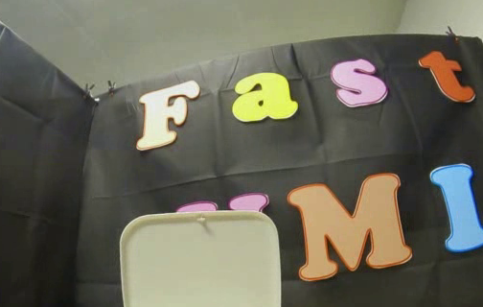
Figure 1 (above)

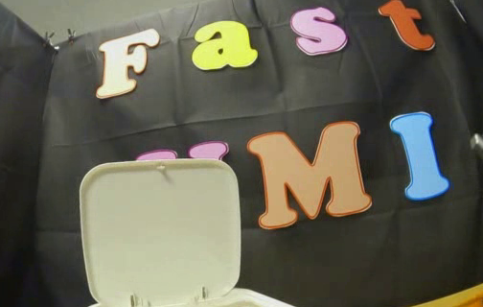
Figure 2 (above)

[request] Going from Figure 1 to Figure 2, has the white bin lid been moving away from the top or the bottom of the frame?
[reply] The bottom.
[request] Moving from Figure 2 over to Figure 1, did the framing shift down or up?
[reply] Up.
